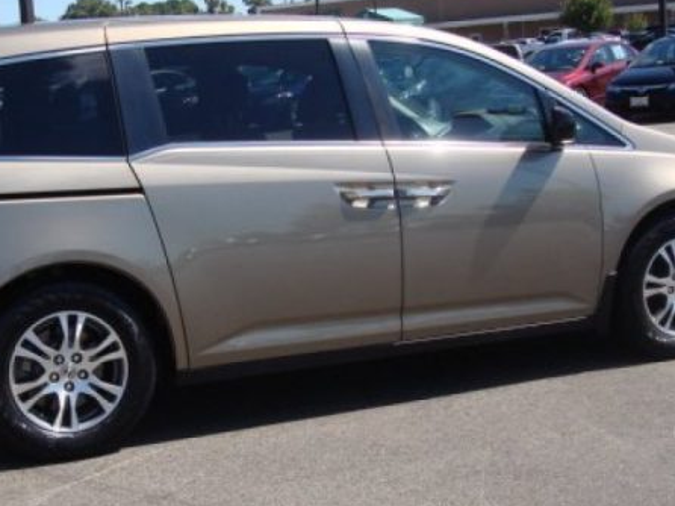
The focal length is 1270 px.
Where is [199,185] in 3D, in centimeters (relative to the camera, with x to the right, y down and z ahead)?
(-60, -29, 553)

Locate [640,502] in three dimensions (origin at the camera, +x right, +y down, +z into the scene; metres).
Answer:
(1.10, 0.90, 4.69)

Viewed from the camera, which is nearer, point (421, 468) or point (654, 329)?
point (421, 468)

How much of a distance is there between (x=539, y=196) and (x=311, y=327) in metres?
1.33

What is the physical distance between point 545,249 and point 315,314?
1.24 meters

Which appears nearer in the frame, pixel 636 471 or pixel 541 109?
pixel 636 471

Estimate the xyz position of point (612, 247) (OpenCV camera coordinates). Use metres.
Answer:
(1.36, -0.02, 6.45)

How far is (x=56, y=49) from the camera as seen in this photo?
216 inches

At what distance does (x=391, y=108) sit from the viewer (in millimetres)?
6040

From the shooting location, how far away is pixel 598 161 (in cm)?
644

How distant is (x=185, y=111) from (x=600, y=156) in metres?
2.14

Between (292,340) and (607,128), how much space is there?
2041 mm

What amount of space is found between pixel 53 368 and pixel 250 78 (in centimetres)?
159

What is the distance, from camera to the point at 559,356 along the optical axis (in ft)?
22.7

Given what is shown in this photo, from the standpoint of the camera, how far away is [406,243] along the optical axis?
19.4ft

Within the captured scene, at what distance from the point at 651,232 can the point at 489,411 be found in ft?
4.50

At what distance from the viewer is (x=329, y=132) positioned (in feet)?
19.3

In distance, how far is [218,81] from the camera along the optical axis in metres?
5.74

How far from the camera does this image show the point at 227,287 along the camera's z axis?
5.58m

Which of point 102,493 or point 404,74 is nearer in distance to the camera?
point 102,493

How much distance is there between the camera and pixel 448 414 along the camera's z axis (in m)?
5.90
